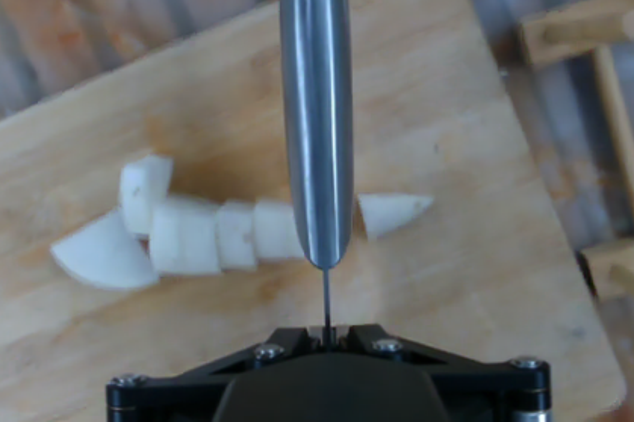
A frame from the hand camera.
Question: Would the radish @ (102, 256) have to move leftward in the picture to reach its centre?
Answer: no

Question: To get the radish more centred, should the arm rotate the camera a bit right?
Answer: no

